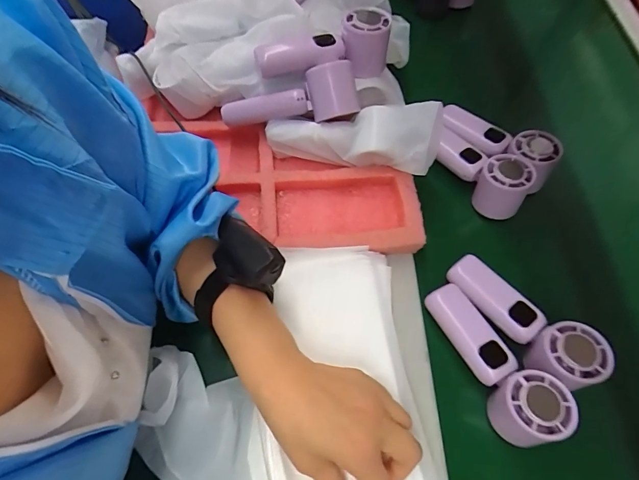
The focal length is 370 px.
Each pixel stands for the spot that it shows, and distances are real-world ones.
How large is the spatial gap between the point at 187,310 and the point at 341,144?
23.5 centimetres

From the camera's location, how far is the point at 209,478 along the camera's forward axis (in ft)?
0.95

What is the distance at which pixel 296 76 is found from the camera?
404mm

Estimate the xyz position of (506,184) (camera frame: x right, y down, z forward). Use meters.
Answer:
(0.199, -0.059, 0.390)

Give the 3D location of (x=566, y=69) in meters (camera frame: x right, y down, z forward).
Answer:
(0.544, -0.375, 0.807)

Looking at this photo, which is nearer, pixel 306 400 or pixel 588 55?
pixel 306 400

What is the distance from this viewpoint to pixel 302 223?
0.41 meters

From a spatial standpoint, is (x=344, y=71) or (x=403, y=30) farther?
(x=403, y=30)

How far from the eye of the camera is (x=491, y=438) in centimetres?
68.3

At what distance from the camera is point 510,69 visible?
785mm

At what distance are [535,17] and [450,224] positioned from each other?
0.48 m

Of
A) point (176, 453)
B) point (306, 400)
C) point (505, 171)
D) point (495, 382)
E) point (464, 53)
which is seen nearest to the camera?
point (306, 400)

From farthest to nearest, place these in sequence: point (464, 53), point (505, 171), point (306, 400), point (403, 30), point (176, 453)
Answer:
point (464, 53)
point (403, 30)
point (505, 171)
point (176, 453)
point (306, 400)

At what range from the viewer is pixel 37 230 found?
179mm

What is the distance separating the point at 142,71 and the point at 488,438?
808 mm

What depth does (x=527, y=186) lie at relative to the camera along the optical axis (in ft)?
1.26

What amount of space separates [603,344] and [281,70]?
40.8 cm

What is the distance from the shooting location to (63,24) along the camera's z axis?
194 millimetres

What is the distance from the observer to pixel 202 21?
16.79 inches

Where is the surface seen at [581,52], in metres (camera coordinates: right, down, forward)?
(0.555, -0.396, 0.775)

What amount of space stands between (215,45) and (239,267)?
283 millimetres

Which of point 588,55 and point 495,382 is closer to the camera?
point 495,382

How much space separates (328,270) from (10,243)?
0.825 feet
